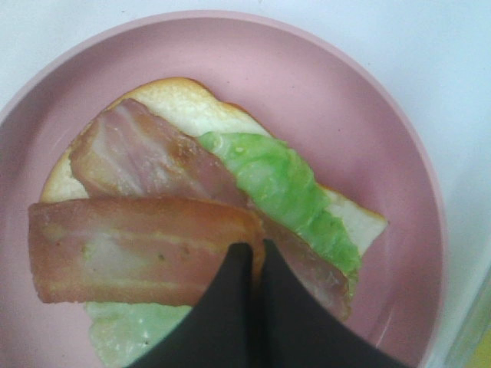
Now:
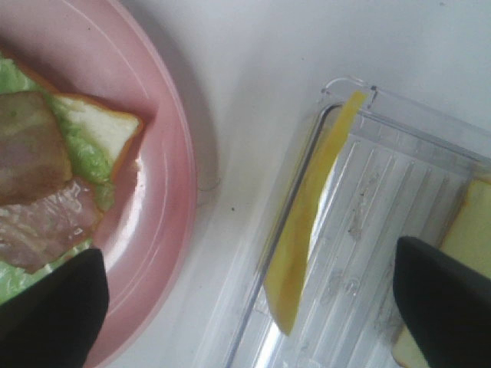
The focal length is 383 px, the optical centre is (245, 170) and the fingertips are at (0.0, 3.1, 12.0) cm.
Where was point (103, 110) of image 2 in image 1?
[358, 207]
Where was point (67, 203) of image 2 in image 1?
[321, 295]
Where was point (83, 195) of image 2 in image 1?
[336, 288]
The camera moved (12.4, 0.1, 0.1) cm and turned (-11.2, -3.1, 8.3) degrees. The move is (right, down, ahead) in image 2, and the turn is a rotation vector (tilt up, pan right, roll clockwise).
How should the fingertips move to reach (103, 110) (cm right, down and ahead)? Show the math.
Match in image 1: (358, 207)
Lens distortion: small
Without the rotation = (358, 207) rotated by (11.2, 3.1, -8.3) degrees = (380, 113)
Parallax in x = 380 − 103 = 277 px
Pixels from centre = 380 − 245 = 135 px
Depth = (focal length × move right − pixels from centre × move ahead) ÷ parallax = (383 × 12.4 − 135 × 0.1) ÷ 277 = (4749.2 − 13.5) ÷ 277 = 4735.7 ÷ 277 = 17.1 cm
Right of the camera = (x − centre x) × depth ÷ focal length = (103 − 245) × 17.1 ÷ 383 = -6.3 cm
Down from the camera = (y − centre y) × depth ÷ focal length = (110 − 170) × 17.1 ÷ 383 = -2.7 cm
From the fingertips = (right, down, depth) − fingertips = (-6.3, -2.7, 17.1) − (0.0, 3.1, 12.0) = (-6.3, -5.8, 5.1) cm
If I closed now, would that point be between the fingertips? no
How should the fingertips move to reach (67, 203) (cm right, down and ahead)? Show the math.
Match in image 1: (321, 295)
Lens distortion: small
Without the rotation = (321, 295) rotated by (11.2, 3.1, -8.3) degrees = (351, 204)
Parallax in x = 351 − 67 = 284 px
Pixels from centre = 351 − 245 = 106 px
Depth = (focal length × move right − pixels from centre × move ahead) ÷ parallax = (383 × 12.4 − 106 × 0.1) ÷ 284 = (4749.2 − 10.6) ÷ 284 = 4738.6 ÷ 284 = 16.7 cm
Right of the camera = (x − centre x) × depth ÷ focal length = (67 − 245) × 16.7 ÷ 383 = -7.8 cm
Down from the camera = (y − centre y) × depth ÷ focal length = (203 − 170) × 16.7 ÷ 383 = 1.4 cm
From the fingertips = (right, down, depth) − fingertips = (-7.8, 1.4, 16.7) − (0.0, 3.1, 12.0) = (-7.8, -1.7, 4.7) cm
If I closed now, would that point be between the fingertips? no
